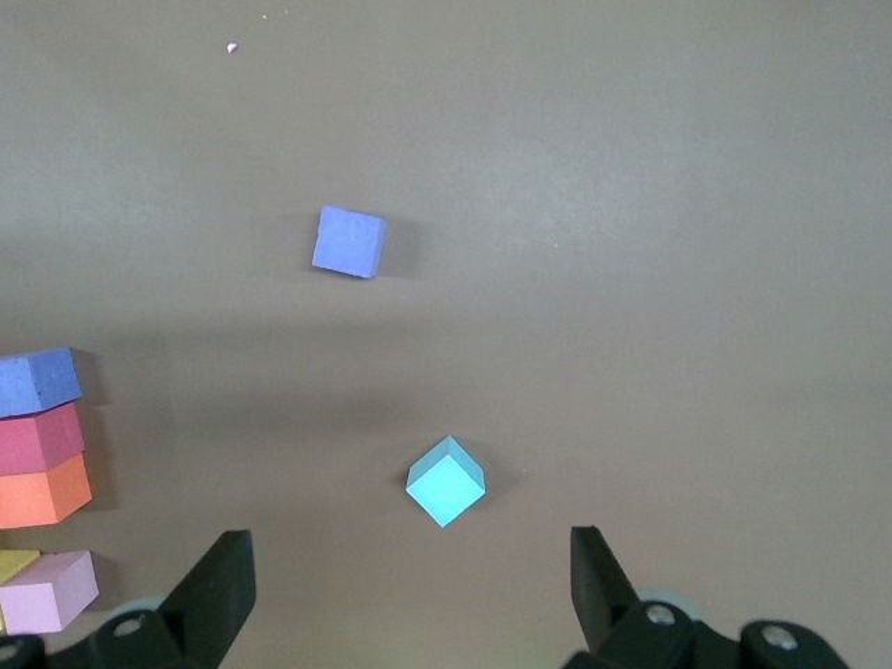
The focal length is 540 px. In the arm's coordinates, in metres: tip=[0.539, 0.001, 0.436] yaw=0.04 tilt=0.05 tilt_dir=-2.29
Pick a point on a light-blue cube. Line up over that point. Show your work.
Light-blue cube: pixel (443, 484)
Where the gripper would land: (449, 330)
Gap right in the picture ≈ -0.006 m
Gap up in the picture ≈ -0.156 m
Picture right, in the arm's axes = (cos(yaw), sin(yaw)) = (cos(0.04), sin(0.04)) = (0.999, 0.040)
Picture up, in the arm's axes = (-sin(yaw), cos(yaw)) = (-0.040, 0.999)
Move = gap right × picture right + gap up × picture up = -0.006 × (0.999, 0.040) + (-0.156) × (-0.040, 0.999) = (0.000, -0.156) m
New position = tip + move = (0.539, 0.001) + (0.000, -0.156) = (0.539, -0.155) m
Length of the move = √(0.000² + (-0.156)²) = 0.156 m
Lined up already (within 0.02 m)? 0.156 ≥ 0.02, so no
